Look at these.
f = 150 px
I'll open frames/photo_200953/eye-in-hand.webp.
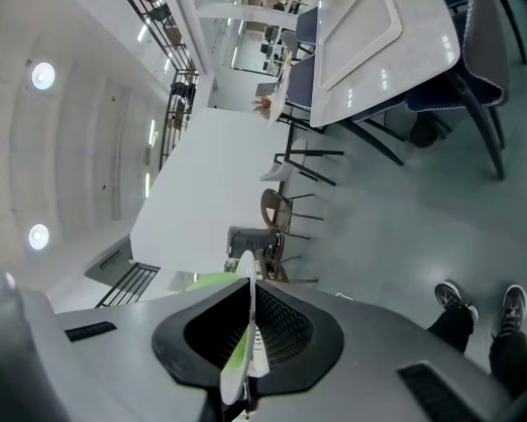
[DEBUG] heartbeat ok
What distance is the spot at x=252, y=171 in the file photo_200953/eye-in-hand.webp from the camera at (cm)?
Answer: 313 centimeters.
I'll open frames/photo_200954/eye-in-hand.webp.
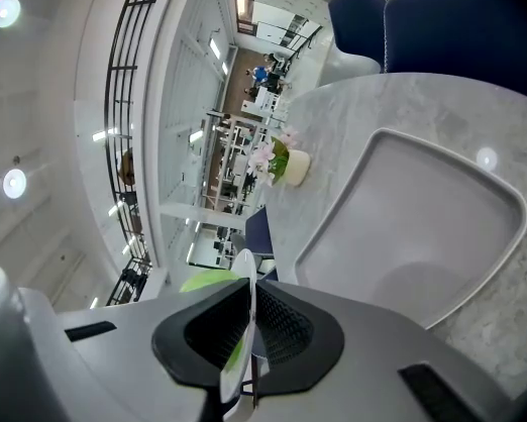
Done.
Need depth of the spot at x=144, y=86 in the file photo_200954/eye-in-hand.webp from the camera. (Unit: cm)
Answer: 152 centimeters.
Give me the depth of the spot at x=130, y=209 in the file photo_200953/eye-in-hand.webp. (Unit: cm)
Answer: 554 centimeters.
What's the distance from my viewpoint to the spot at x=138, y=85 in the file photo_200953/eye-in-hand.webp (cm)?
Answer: 377 centimeters.
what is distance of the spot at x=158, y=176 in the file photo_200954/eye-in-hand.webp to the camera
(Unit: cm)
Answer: 253 centimeters.
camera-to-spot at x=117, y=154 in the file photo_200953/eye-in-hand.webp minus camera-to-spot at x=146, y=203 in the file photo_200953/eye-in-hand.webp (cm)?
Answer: 125 centimeters.
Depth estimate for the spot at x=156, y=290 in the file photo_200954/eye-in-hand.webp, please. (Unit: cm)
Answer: 343 centimeters.
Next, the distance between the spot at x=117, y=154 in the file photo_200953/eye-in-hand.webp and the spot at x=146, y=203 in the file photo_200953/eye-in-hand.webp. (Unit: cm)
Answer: 376 centimeters.
